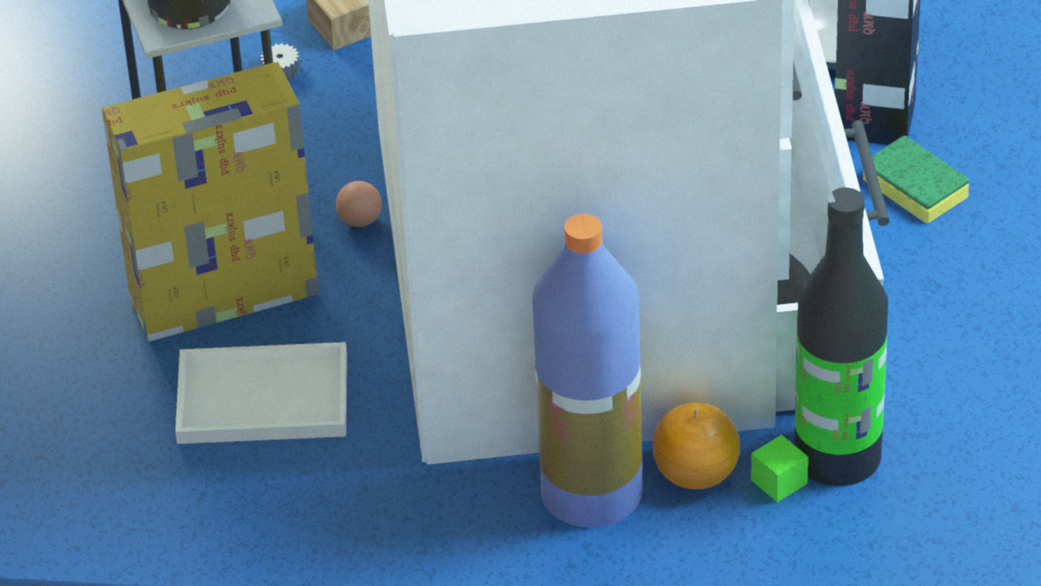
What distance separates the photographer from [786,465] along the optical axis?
321.1 centimetres

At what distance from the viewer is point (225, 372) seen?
336.2 cm

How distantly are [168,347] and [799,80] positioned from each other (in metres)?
0.627

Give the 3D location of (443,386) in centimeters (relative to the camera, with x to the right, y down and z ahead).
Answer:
(-6.6, 8.0, 321.1)

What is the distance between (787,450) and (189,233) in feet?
1.861

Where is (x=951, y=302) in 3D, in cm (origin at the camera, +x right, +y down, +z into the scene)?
(39.2, 0.8, 339.8)

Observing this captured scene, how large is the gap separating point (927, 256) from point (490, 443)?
468 mm

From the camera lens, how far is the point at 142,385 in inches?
132.20

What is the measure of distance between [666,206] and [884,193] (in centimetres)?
46.2

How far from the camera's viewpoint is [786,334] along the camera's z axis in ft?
10.606

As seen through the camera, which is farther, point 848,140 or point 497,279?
point 848,140

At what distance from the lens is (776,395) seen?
328.2cm

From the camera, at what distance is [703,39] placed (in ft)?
9.766

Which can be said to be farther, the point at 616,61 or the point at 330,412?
the point at 330,412

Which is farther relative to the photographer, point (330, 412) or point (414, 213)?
point (330, 412)

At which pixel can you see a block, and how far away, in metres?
(340, 20), 3.664 metres

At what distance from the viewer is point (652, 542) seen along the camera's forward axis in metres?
3.199

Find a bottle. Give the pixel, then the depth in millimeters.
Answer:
[841, 353], 3127 millimeters

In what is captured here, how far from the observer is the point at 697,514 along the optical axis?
322.0 centimetres
